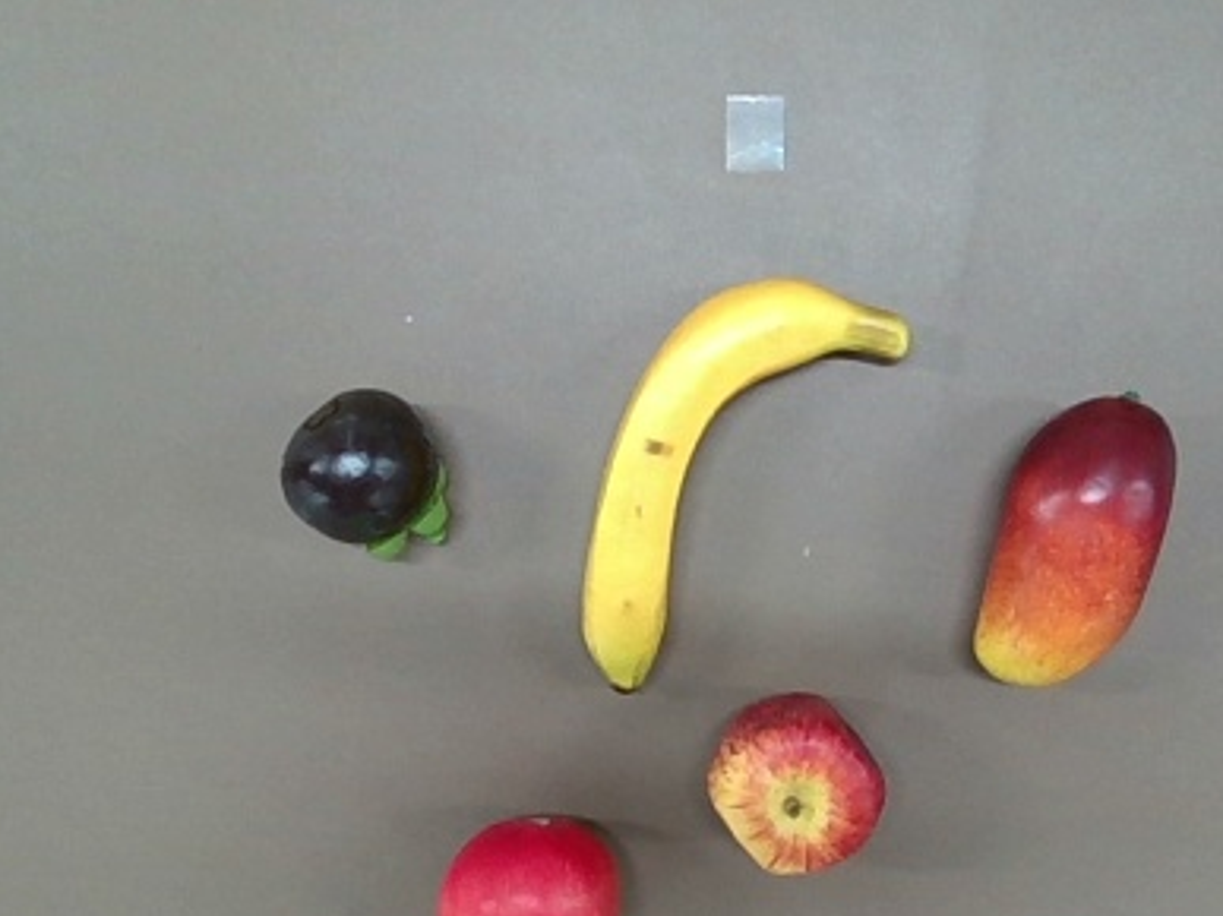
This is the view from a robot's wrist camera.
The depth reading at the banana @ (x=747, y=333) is 18.7 inches.
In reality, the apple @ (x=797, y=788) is 2.4 inches wide.
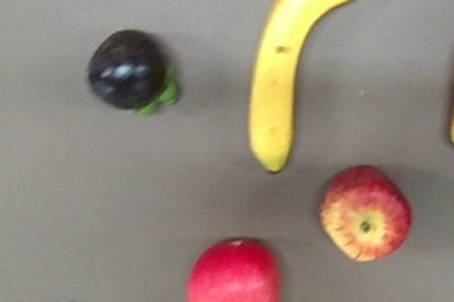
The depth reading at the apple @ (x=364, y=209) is 20.3 inches.
